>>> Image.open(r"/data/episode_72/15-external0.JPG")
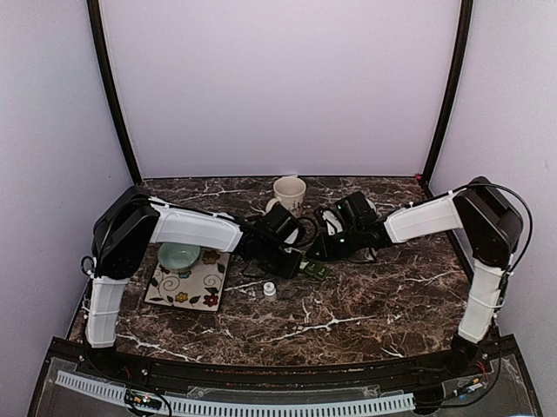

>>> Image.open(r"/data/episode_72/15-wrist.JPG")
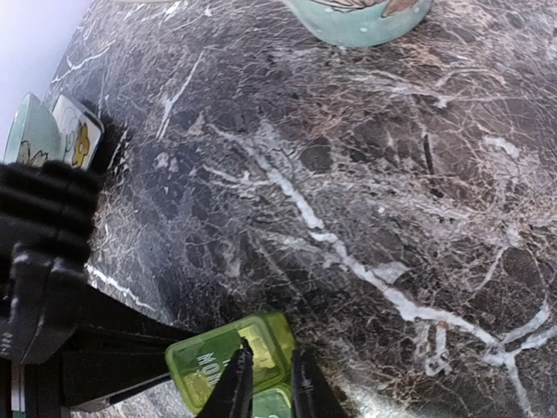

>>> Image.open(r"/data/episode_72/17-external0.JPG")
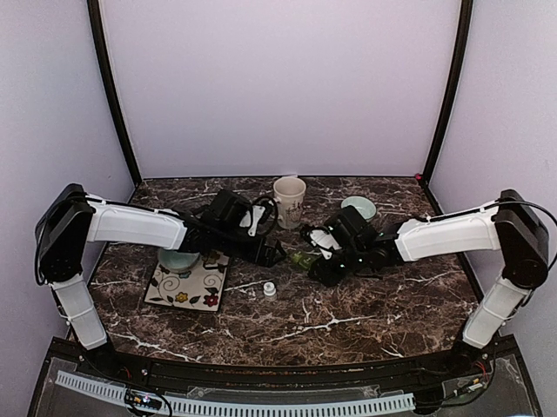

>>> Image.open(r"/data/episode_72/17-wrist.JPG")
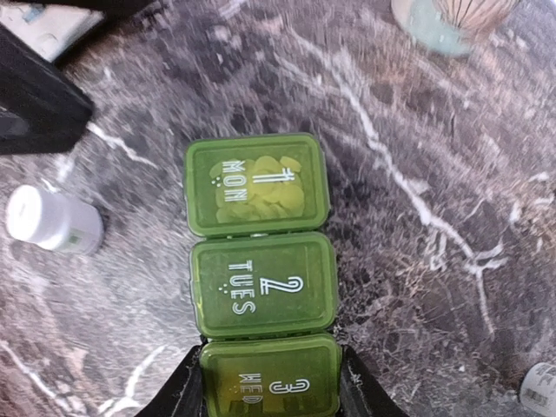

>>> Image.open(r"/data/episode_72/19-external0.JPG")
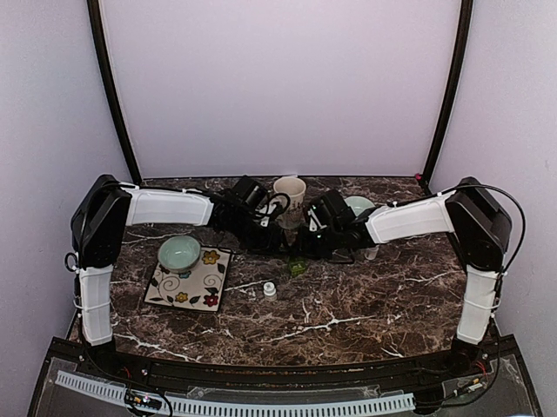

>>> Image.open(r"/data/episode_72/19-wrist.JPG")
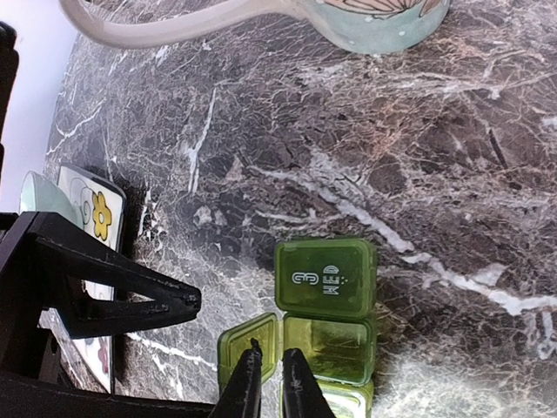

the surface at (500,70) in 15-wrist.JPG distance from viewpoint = 9 cm
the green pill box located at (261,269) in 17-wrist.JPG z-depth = 8 cm
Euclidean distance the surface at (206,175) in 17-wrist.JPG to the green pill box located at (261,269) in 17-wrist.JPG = 3 cm
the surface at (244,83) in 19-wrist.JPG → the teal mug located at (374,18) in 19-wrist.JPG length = 10 cm
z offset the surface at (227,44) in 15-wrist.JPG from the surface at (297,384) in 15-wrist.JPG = 11 cm
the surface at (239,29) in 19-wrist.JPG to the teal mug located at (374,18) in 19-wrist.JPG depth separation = 8 cm
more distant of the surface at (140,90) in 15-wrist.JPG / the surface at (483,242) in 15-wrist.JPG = the surface at (140,90) in 15-wrist.JPG
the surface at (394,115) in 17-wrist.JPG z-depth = 16 cm
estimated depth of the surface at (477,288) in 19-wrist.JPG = 9 cm
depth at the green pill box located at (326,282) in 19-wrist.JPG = 10 cm
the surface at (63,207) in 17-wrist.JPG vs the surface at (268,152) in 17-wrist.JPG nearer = the surface at (268,152) in 17-wrist.JPG
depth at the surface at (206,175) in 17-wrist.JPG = 8 cm
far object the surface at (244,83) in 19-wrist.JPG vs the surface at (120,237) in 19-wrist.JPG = the surface at (120,237) in 19-wrist.JPG
